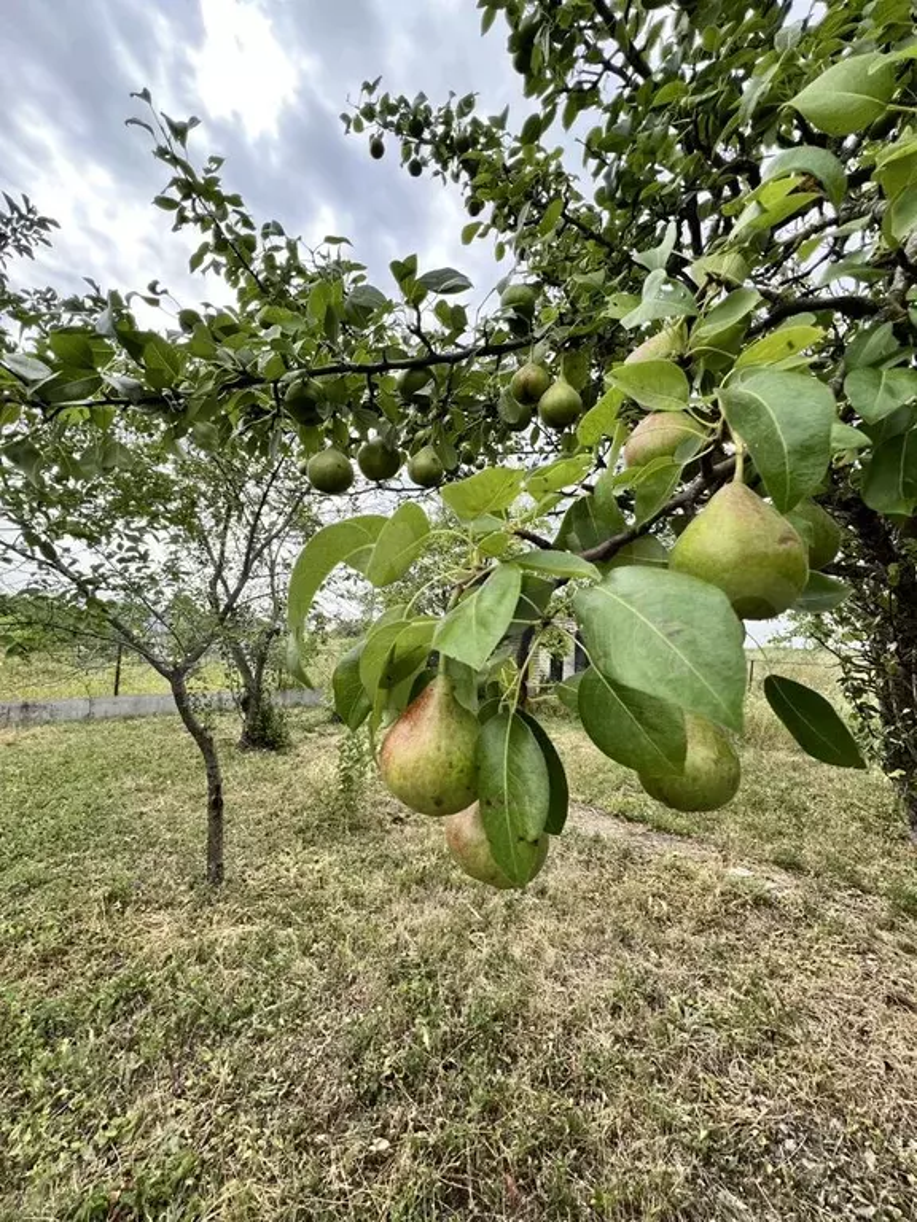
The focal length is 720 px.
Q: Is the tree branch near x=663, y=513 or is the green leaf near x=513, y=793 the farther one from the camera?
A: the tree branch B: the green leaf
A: A: the tree branch
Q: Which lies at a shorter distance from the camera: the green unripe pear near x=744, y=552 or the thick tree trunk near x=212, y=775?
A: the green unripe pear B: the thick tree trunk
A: A: the green unripe pear
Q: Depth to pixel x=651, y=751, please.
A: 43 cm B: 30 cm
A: B: 30 cm
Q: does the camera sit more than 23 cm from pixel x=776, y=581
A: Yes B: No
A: A: Yes
